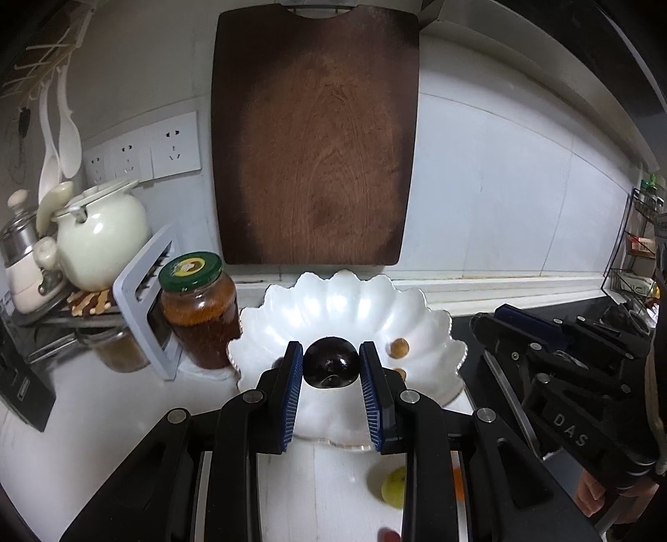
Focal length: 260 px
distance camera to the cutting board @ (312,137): 28.1cm
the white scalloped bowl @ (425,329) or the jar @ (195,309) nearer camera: the jar
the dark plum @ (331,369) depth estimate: 11.7cm
